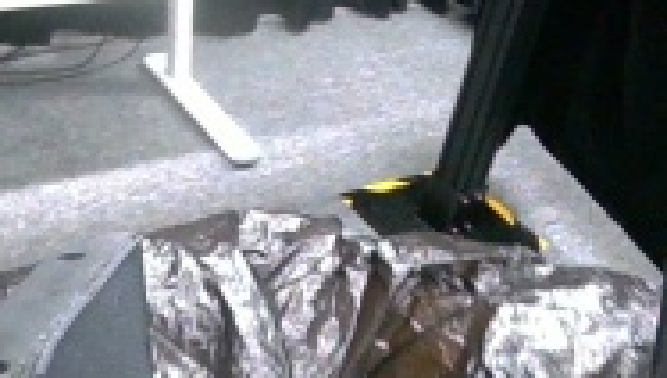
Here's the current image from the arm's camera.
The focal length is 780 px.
1. Report the depth value at point (408, 51). Measure in metres.
approximately 2.31 m
2. Report the depth value at point (65, 137). Measure in metres.
approximately 1.69 m
3. Report the depth value at point (658, 226). Measure in metres.
approximately 1.42 m
4. Report the depth value at point (661, 87). Measure in metres.
approximately 1.36 m
5. Report the depth value at point (515, 319). Measure in metres.
approximately 0.19 m
6. Report the depth value at point (172, 94). Measure in metres.
approximately 1.89 m
